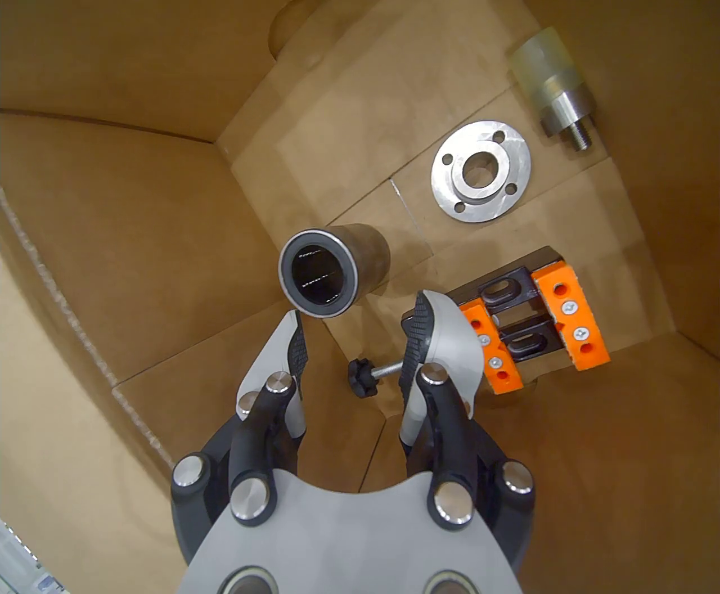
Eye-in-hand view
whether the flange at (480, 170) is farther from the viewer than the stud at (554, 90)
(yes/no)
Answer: Yes
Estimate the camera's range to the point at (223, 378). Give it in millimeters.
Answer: 169 millimeters
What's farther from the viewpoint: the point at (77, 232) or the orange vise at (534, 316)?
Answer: The orange vise at (534, 316)
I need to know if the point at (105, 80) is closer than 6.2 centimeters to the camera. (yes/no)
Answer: No
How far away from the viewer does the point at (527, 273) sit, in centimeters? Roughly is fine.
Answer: 17 centimeters
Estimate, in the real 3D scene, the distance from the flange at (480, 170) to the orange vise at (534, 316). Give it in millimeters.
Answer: 106 millimeters
